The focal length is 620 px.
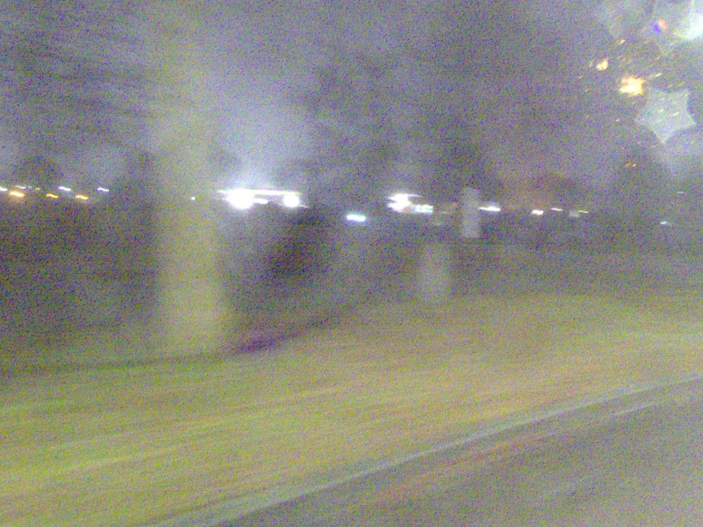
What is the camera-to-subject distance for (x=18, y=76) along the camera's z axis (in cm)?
1250

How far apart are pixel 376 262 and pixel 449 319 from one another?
6.29 m

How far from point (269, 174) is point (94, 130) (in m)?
61.4

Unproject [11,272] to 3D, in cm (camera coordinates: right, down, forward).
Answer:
(-575, 14, 1037)

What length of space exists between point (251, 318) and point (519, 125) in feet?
40.6

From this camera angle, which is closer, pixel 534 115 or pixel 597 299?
pixel 597 299

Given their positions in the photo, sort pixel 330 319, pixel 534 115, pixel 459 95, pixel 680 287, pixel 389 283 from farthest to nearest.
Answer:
pixel 459 95 > pixel 534 115 > pixel 680 287 > pixel 389 283 > pixel 330 319

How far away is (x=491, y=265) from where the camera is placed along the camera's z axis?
15.5 metres

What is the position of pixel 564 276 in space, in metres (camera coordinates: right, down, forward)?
(4.78, 0.27, 13.94)

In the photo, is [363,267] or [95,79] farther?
[363,267]

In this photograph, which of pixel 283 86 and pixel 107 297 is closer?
pixel 283 86

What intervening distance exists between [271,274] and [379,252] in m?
5.27

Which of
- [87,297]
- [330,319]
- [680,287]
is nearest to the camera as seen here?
[330,319]

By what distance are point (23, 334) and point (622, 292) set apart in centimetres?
1004

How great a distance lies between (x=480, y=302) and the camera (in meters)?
9.75

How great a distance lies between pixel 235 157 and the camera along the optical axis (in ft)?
18.0

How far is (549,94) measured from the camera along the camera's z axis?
16047mm

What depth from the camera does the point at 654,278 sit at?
46.7 ft

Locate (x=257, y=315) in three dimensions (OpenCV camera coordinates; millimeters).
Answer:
(-1222, 638, 8038)

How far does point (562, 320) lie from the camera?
8.72m

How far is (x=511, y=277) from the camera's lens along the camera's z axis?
1341cm

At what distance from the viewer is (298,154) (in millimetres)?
39638

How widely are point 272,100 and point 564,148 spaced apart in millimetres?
10936
